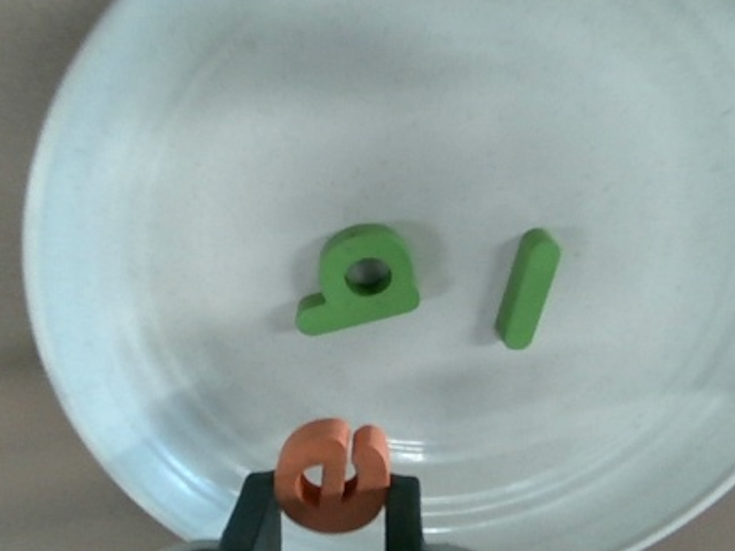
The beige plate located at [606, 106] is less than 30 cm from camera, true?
Yes.
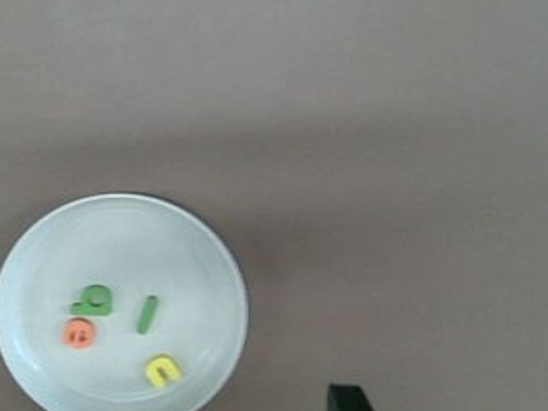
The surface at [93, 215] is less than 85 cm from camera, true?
Yes.
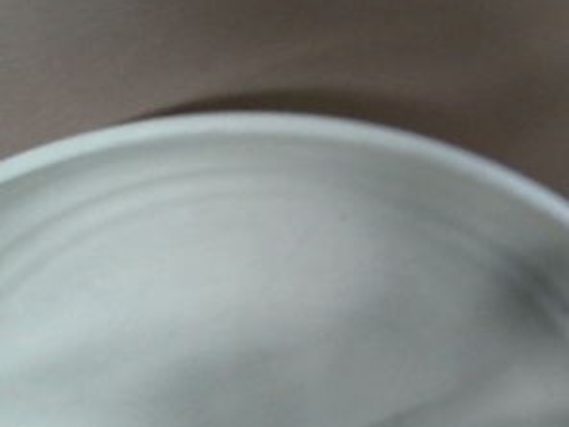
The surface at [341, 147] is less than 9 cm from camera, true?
No.
